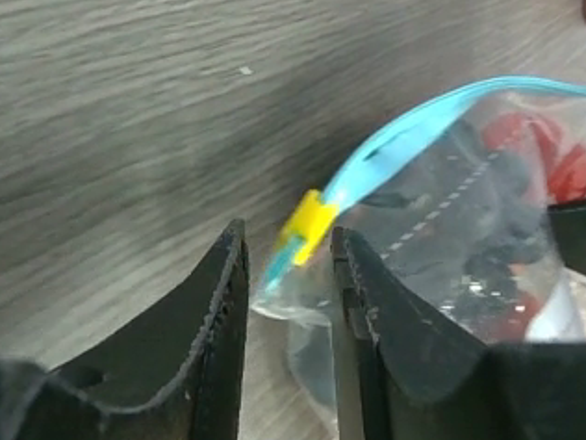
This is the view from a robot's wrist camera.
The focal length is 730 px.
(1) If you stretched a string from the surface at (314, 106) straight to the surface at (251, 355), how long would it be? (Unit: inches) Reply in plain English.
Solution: Measured point to point, the surface at (314, 106) and the surface at (251, 355) are 2.8 inches apart.
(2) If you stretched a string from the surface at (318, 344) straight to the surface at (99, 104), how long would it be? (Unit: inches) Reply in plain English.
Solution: Measured point to point, the surface at (318, 344) and the surface at (99, 104) are 3.8 inches apart.
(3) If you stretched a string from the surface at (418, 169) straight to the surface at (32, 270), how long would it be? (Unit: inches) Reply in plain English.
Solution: Measured point to point, the surface at (418, 169) and the surface at (32, 270) are 4.0 inches apart.
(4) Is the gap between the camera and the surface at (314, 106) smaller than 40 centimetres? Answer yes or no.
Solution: yes
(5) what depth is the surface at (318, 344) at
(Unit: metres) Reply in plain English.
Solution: The depth of the surface at (318, 344) is 0.206 metres.
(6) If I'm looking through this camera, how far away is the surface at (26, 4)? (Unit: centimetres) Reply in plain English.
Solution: Looking through the camera, the surface at (26, 4) is about 12.5 centimetres away.
